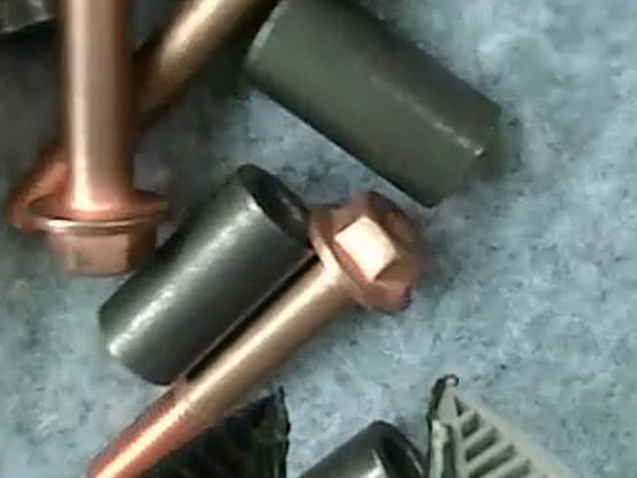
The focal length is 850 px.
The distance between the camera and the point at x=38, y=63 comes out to 6 in.
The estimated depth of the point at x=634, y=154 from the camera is 5 in.
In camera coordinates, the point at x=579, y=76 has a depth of 5 in.
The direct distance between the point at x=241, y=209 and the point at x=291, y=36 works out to 1 in.
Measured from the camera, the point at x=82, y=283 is 6 in away.
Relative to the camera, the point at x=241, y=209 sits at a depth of 5 in.
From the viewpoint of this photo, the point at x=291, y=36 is 5 in away.
